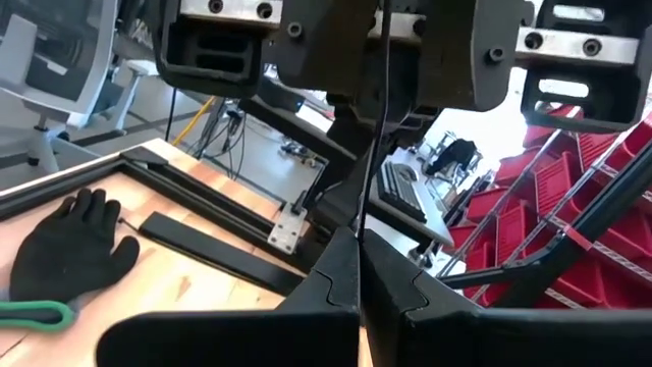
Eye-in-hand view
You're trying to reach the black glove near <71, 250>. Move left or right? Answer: Left
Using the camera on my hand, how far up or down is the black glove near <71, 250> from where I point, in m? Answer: Down: 0.142 m
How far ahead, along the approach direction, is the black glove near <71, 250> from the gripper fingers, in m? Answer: 0.232 m
